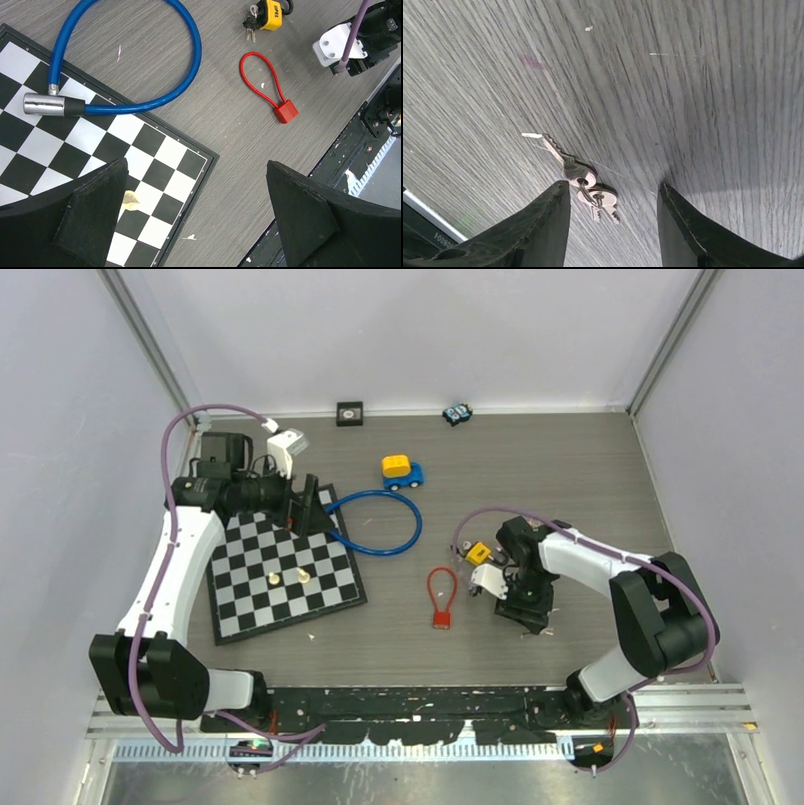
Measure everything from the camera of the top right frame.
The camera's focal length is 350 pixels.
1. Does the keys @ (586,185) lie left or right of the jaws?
left
